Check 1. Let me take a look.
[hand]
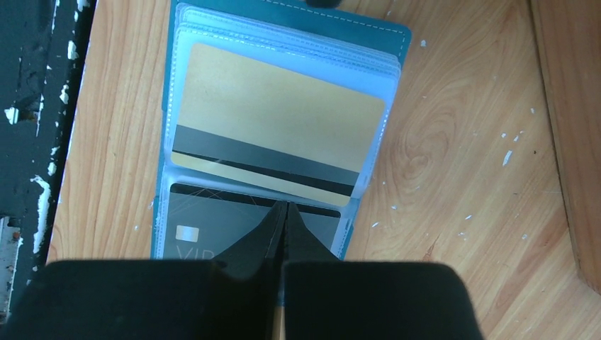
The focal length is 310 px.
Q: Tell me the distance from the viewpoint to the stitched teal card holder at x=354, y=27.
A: Its depth is about 13.1 cm.
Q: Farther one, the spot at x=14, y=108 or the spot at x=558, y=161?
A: The spot at x=558, y=161 is the more distant one.
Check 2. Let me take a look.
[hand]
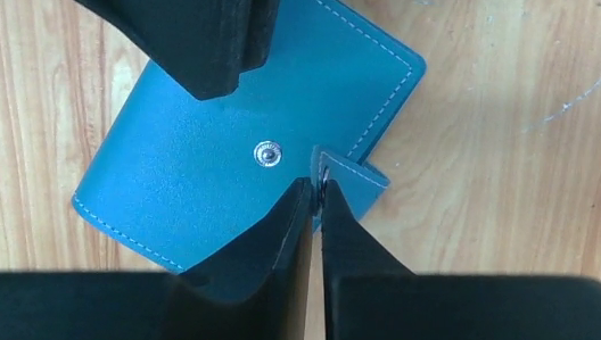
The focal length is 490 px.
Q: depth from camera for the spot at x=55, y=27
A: Approximately 16.5 cm.
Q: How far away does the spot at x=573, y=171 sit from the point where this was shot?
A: That's 17.8 cm.
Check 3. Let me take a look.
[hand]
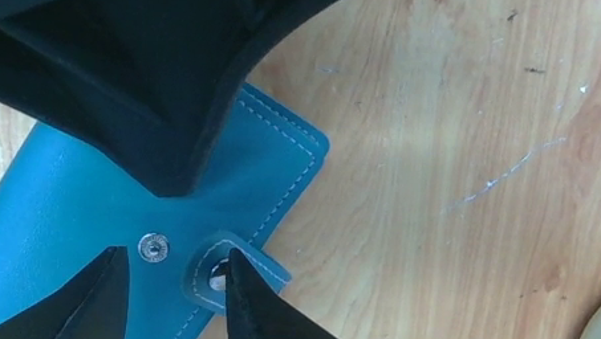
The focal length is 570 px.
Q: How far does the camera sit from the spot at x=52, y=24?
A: The depth is 9.2 cm.
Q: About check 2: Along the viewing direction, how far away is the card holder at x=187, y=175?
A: Somewhere near 16.1 cm.
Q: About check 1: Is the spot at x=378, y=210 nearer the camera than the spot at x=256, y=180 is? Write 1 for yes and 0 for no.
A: 0
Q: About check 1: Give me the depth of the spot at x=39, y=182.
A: Close to 14.9 cm.
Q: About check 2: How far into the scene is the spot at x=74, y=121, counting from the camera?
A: The spot at x=74, y=121 sits about 17.6 cm away.
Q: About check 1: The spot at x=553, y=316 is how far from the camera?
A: Depth: 20.2 cm.
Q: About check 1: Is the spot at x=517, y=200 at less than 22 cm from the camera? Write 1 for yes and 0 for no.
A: 1
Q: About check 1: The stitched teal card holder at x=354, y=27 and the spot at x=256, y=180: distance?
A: Somewhere around 8.1 cm.
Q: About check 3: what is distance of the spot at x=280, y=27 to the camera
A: The depth is 7.9 cm.
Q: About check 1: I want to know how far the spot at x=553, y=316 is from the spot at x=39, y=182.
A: About 31.7 cm, straight-line.
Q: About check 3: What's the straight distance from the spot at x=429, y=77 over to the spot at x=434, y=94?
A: 0.6 cm
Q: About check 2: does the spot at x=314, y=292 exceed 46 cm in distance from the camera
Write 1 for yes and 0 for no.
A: 0
